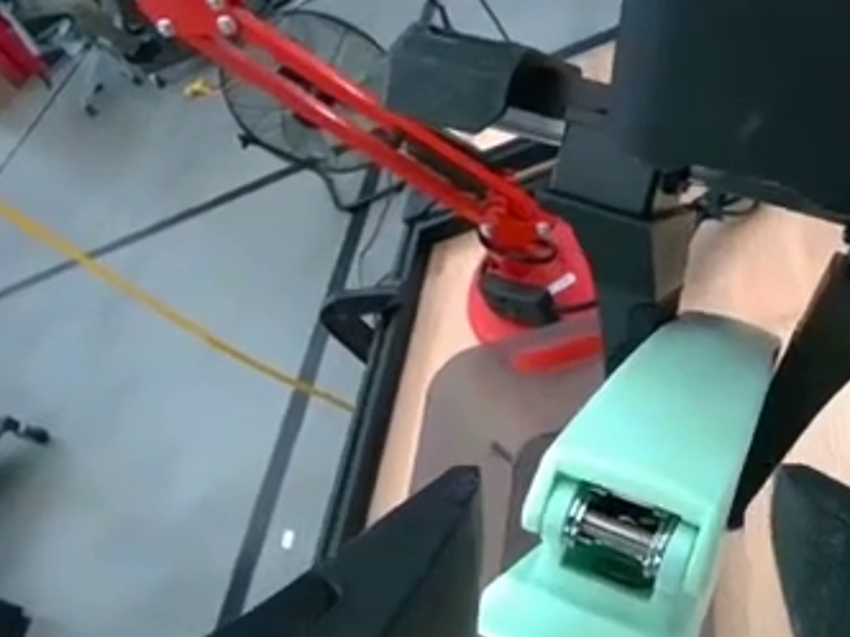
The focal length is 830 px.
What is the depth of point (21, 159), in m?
5.024
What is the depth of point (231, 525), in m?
2.032
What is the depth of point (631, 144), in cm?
12.6
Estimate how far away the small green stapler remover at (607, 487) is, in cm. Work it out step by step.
Actual size ≈ 2.9 cm
Opposite edges: (538, 466), (726, 525)
Size in the image = √((726 − 538)² + (525 − 466)²) = 197 px
Depth = focal length × actual size ÷ size in the image = 830 × 2.9 ÷ 197 = 12.2 cm
